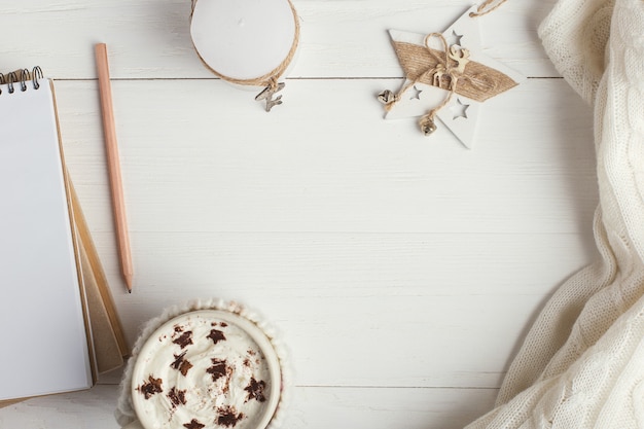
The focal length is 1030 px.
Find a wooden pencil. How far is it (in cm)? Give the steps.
Pixel: (114, 165)
Edge pixels: (100, 43), (129, 290)
Apparent span = √((129 − 100)² + (290 − 43)²) = 249 px
True span ≈ 17.3 cm
Distance from the camera = focal length × true span / apparent span = 1030 × 17.3 / 249 = 71.6 cm
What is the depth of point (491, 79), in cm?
70.8
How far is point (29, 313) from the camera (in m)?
0.71
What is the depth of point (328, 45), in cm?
71.6
